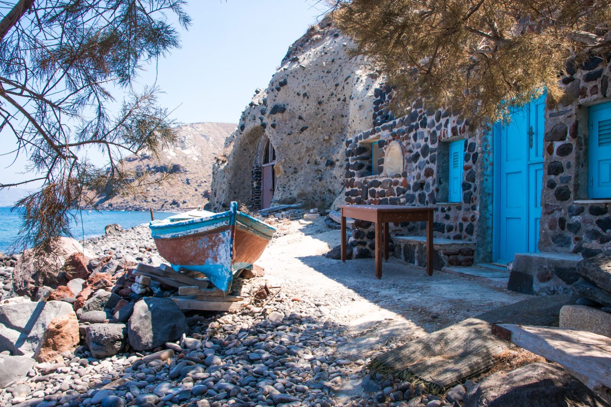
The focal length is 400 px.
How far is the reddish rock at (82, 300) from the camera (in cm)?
537.1
